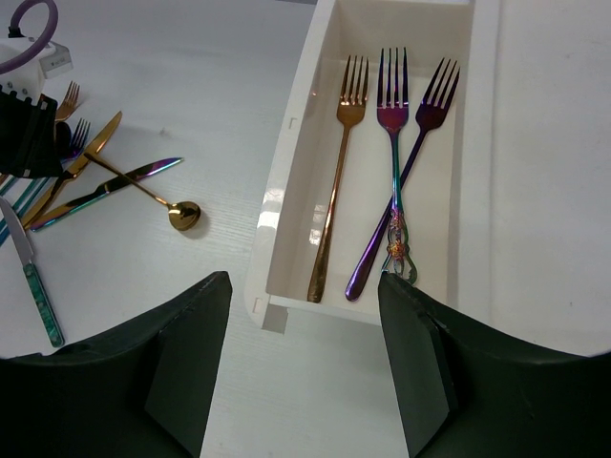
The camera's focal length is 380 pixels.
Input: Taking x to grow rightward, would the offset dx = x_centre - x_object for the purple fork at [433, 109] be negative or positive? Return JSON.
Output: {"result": "negative"}
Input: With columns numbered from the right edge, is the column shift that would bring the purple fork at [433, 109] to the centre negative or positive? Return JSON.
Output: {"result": "positive"}
